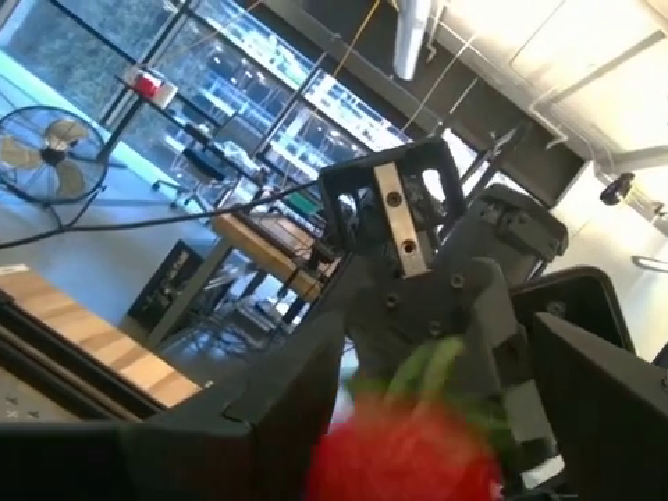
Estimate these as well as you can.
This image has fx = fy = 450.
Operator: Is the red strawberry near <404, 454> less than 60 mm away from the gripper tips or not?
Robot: yes
